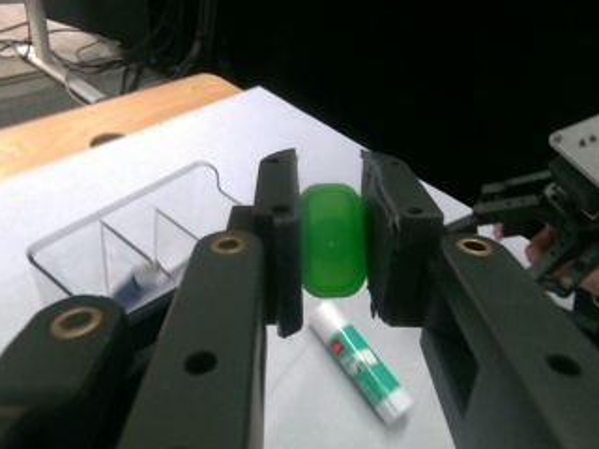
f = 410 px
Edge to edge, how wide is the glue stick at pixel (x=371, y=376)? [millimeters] I'd put it at 23 millimeters.
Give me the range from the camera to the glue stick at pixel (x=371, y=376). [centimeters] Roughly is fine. Approximately 29 centimeters.
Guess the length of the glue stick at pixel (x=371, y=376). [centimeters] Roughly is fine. About 9 centimeters.
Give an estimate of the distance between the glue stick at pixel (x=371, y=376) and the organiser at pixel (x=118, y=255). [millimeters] ~189 millimeters
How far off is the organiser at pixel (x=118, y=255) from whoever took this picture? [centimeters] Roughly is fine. Close to 25 centimeters.
